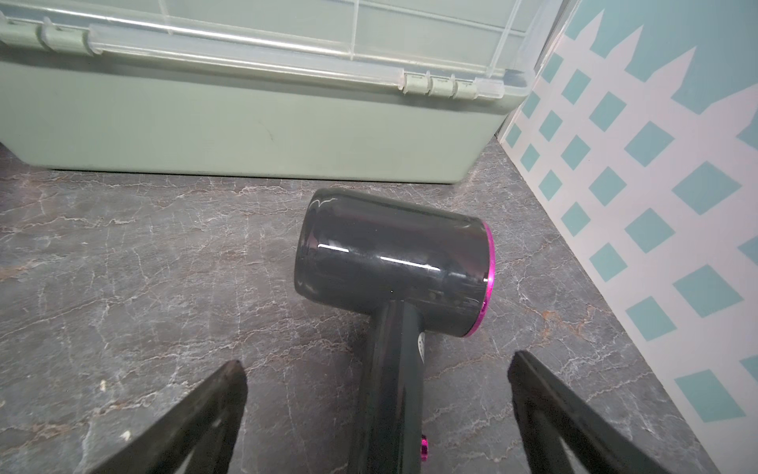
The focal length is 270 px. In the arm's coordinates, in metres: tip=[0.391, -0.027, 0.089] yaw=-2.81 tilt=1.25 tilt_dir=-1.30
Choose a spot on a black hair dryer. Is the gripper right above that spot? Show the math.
Black hair dryer: at (393, 260)
Spot straight below the gripper: (351, 427)
Offset right in the picture ≈ 0.006 m
Offset up in the picture ≈ 0.042 m
Picture right, in the arm's axes = (cos(yaw), sin(yaw)) = (cos(-2.81), sin(-2.81)) = (-0.946, -0.326)
Picture up, in the arm's axes = (-sin(yaw), cos(yaw)) = (0.326, -0.946)
Move = offset right × picture right + offset up × picture up = 0.006 × (-0.946, -0.326) + 0.042 × (0.326, -0.946) = (0.008, -0.042) m
New position = tip + move = (0.391, -0.027) + (0.008, -0.042) = (0.399, -0.069) m
Length of the move = √(0.008² + (-0.042)²) = 0.043 m
Lined up (within 0.02 m)? 0.043 ≥ 0.02, so no
